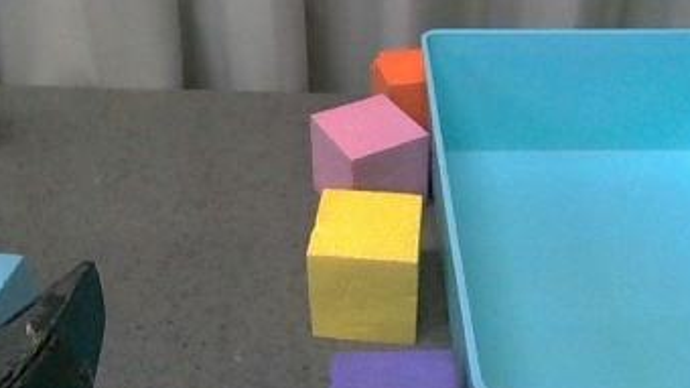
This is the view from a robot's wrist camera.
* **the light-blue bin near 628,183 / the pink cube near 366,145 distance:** 205 millimeters.
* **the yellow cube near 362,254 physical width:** 59 millimeters.
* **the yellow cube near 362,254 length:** 84 millimeters.
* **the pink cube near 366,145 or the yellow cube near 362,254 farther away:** The pink cube.
